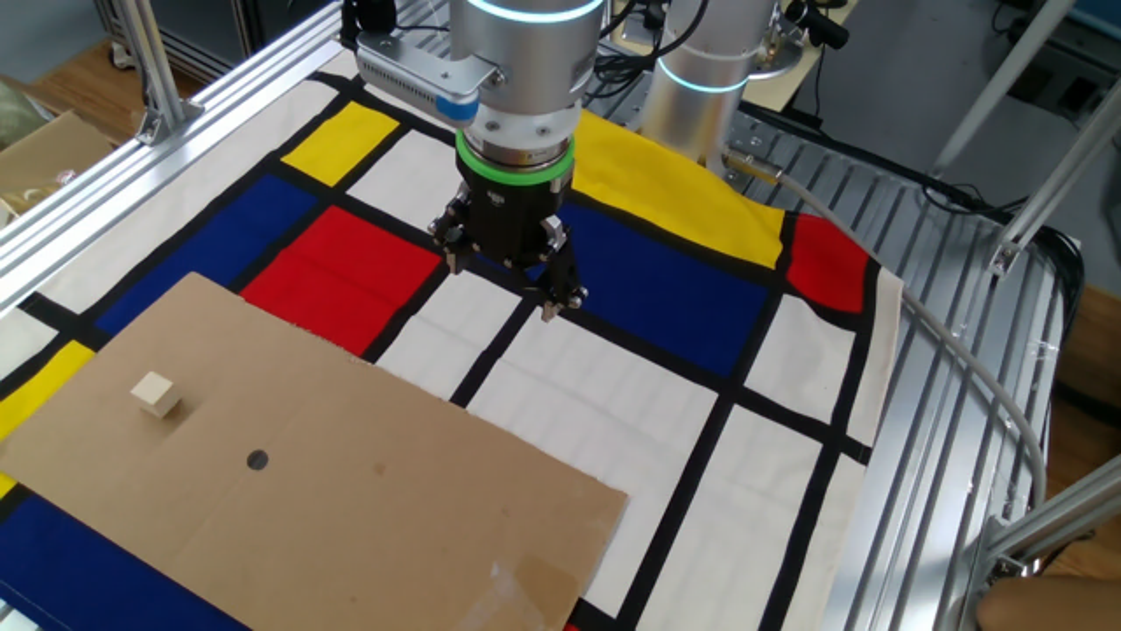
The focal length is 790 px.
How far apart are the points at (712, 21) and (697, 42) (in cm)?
3.3
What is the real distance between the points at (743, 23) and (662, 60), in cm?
12.7
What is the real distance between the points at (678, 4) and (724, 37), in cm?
7.3
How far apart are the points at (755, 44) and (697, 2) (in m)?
0.095
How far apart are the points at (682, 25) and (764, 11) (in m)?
0.098
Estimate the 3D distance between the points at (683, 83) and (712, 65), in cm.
4.6
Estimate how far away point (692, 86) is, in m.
1.016
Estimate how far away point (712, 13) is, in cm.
93.8
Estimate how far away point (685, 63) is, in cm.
99.9
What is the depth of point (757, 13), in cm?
93.6
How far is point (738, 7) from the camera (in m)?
0.926
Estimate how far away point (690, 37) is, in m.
0.972
